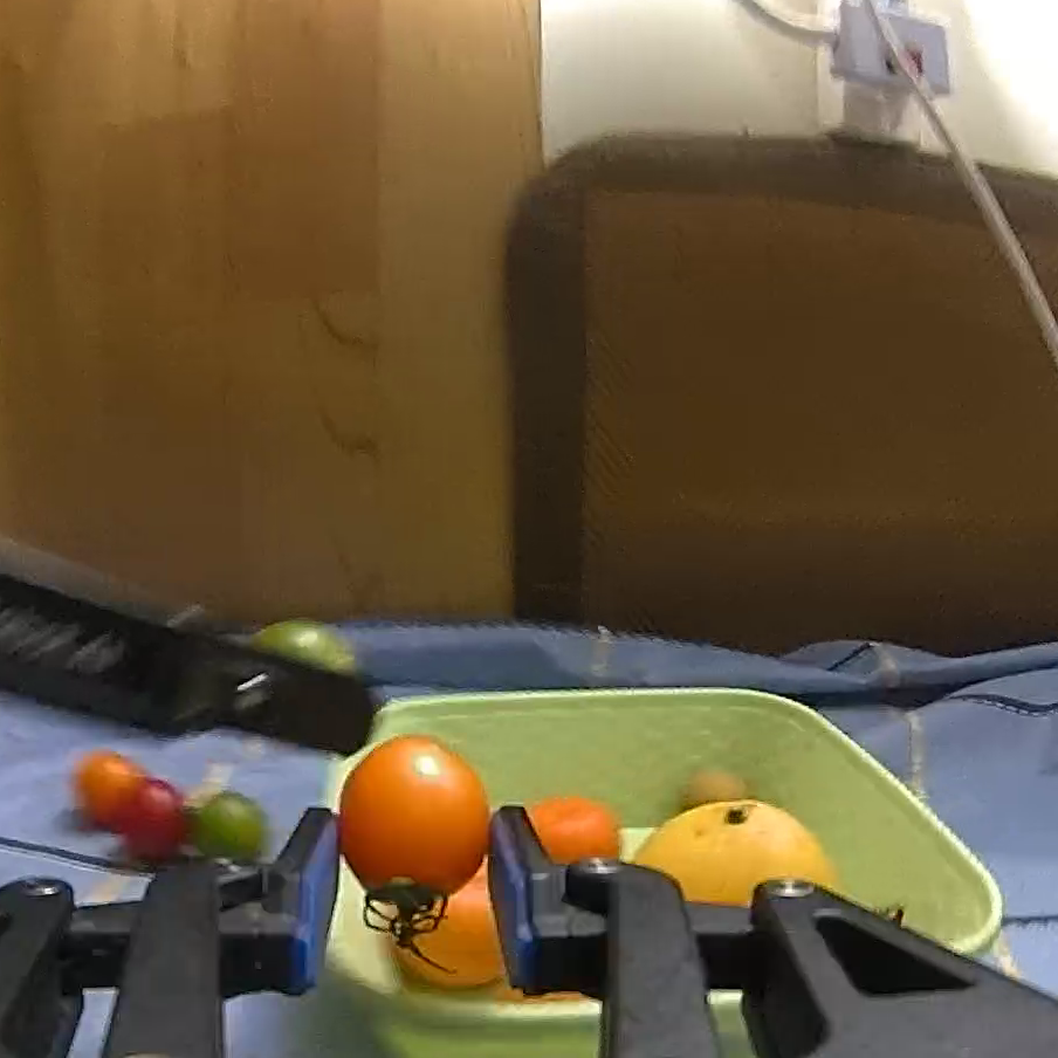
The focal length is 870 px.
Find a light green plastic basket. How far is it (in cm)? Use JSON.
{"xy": [627, 750], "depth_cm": 31.1}
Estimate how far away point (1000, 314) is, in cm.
34.4
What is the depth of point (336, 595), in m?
0.490
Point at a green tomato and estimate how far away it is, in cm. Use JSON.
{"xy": [231, 830], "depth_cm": 28.5}
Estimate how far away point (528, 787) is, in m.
0.311
